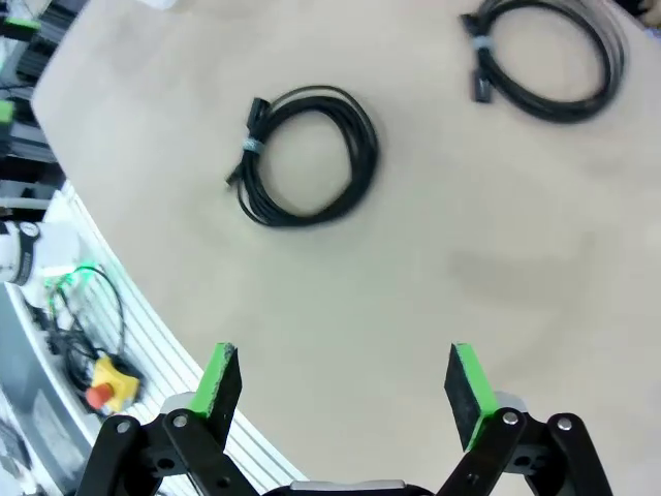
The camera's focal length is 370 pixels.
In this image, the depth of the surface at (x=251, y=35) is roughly 36.3 cm.
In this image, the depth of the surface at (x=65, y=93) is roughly 47.6 cm.
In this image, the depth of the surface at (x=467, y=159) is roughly 30.0 cm.
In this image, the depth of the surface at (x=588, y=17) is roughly 24.9 cm.
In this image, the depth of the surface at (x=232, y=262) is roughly 36.7 cm.
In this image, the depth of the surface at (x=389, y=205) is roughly 32.0 cm.
